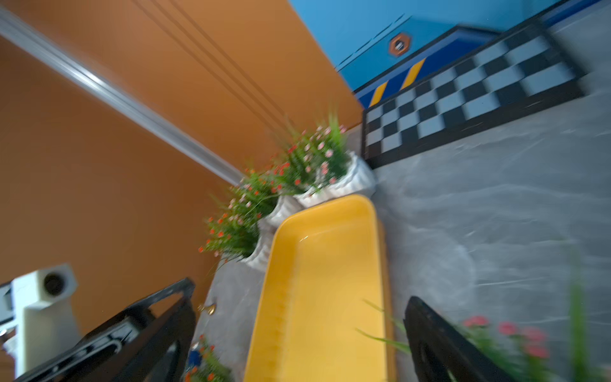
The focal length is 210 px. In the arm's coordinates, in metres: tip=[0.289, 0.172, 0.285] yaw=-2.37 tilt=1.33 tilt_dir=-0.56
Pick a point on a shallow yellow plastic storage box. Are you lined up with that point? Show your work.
Shallow yellow plastic storage box: pixel (327, 260)
Spot straight below the gripper: (475, 372)
Gap right in the image ≈ -0.177 m
Gap up in the image ≈ 0.179 m
Image right, in the arm's axes = (cos(yaw), sin(yaw)) = (cos(-2.37), sin(-2.37)) = (-0.717, -0.697)
Image up, in the arm's axes = (-sin(yaw), cos(yaw)) = (0.697, -0.717)
Move = gap right · image right + gap up · image up = -0.177 · (-0.717, -0.697) + 0.179 · (0.697, -0.717) = (0.252, -0.005) m
Goal = tip + move = (0.289, 0.172) + (0.252, -0.005) = (0.541, 0.167) m
Distance to move = √(0.252² + (-0.005)²) = 0.252 m
Lined up (within 0.02 m)? 0.252 ≥ 0.02, so no
